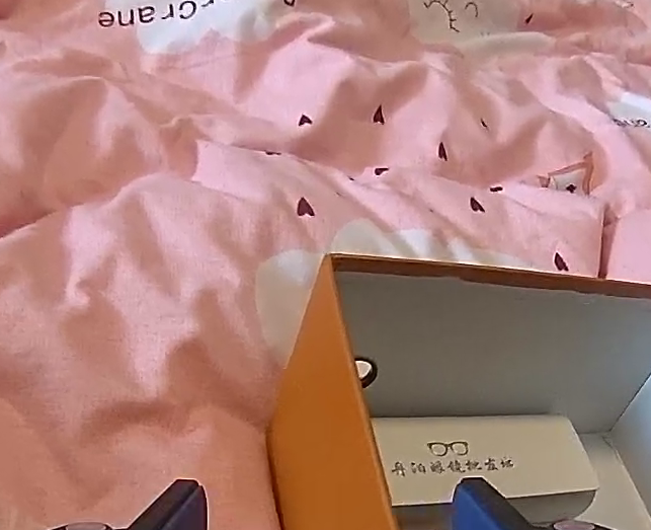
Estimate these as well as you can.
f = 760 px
Query: Let me check the distance from the open orange box at pixel 328,451 to the pink duvet at pixel 24,127. (in cm)
Result: 27.5 centimetres
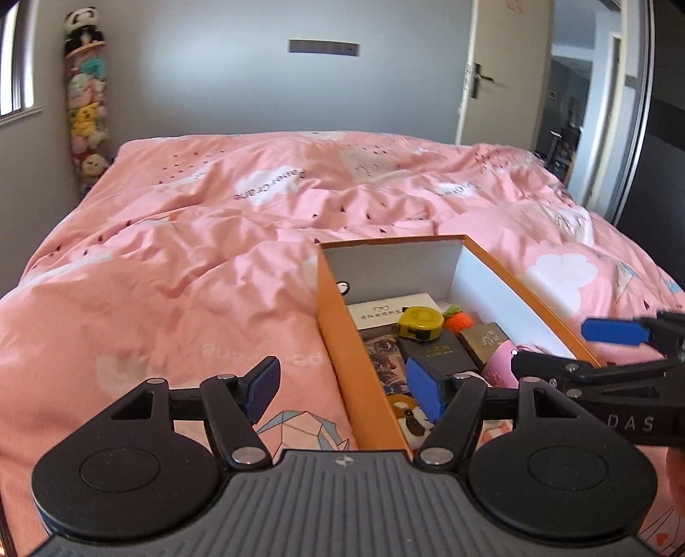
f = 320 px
Query: Let me check the distance from the spot at pixel 267,324 to the pink duvet at pixel 171,278. (in cm)
Result: 16.1 centimetres
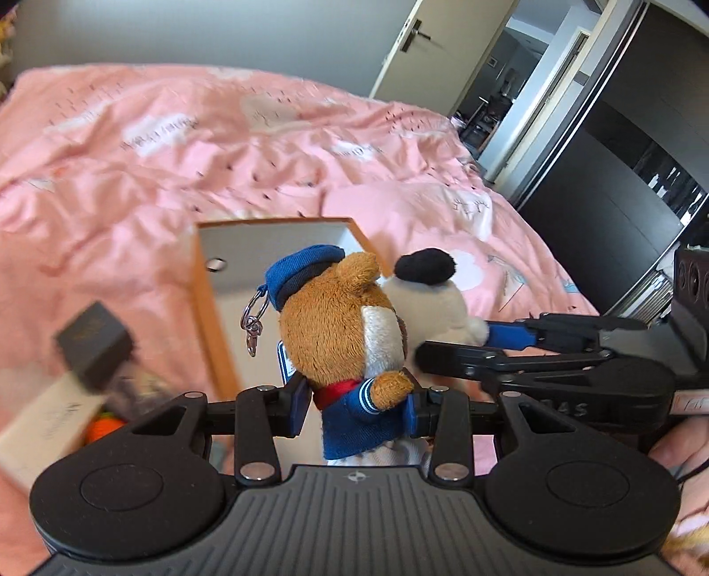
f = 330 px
Query: Let me check the distance from the small dark box at pixel 95,346 to the brown dog plush at pixel 340,328. (in cm)
Result: 27.3 centimetres
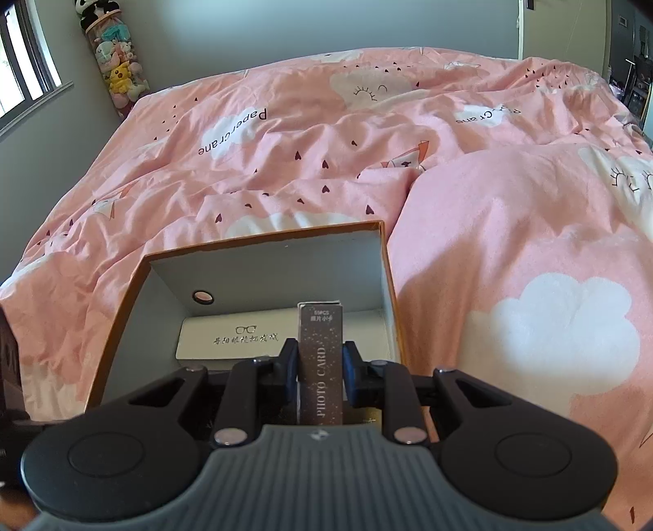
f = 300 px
Query: Let me check the distance from the pink duvet at pixel 510,245 to the photo card box at pixel 320,360. (in cm)
Result: 17.4 centimetres
